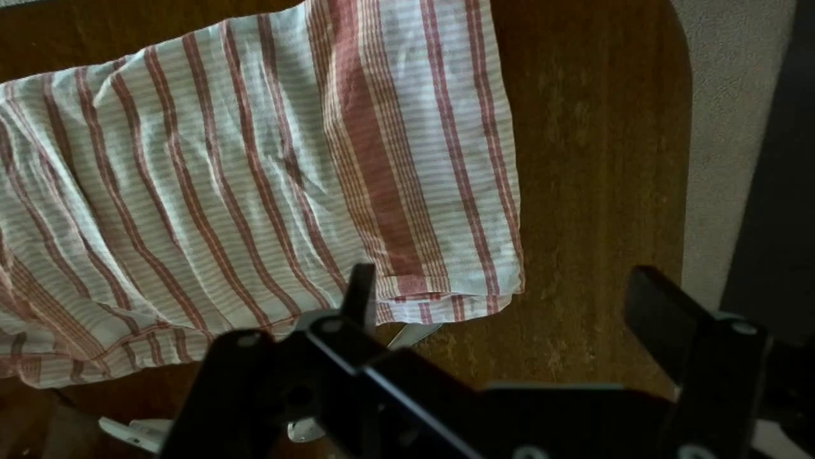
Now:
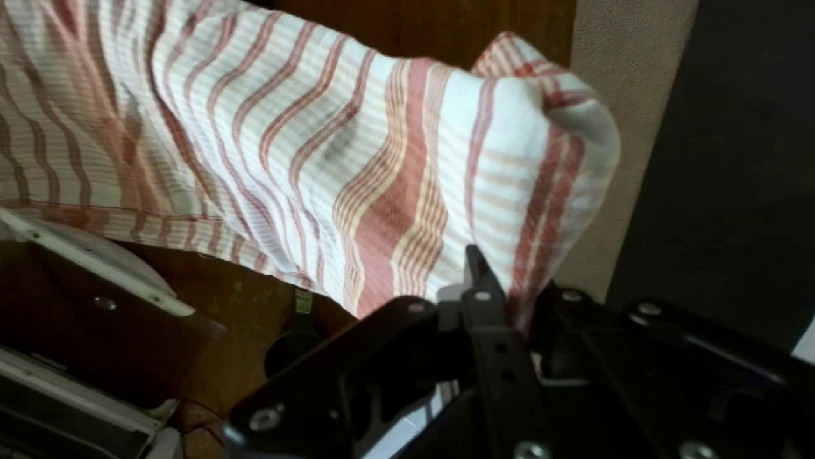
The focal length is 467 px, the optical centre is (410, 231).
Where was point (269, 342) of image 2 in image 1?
out of view
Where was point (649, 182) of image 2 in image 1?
[752, 209]
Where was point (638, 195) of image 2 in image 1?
[741, 225]
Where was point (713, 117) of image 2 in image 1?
out of view
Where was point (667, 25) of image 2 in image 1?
[760, 38]
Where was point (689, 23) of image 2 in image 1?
[787, 32]
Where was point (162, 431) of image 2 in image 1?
out of view
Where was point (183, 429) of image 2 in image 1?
out of view
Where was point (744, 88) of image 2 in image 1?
out of view
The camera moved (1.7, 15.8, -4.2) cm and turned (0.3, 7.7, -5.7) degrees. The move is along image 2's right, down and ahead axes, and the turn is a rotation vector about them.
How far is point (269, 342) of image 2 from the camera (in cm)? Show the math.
Match in image 1: out of view, so can't triangulate
Depth ≈ 54.1 cm
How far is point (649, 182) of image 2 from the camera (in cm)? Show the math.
Match in image 1: (752, 209)
Lens distortion: small
Corrected for the turn = (752, 209) rotated by (-0.3, -7.7, 5.7) degrees = (664, 241)
Disparity in y = 241 - 182 = 59 px
Pixels from centre = 241 - 231 = 10 px
Depth = (focal length × move down - pixels from centre × move ahead) / disparity = (467 × 15.8 - 10 × (-4.2)) / 59 = (7378.6 - (-42)) / 59 = 7420.6 / 59 = 125.8 cm
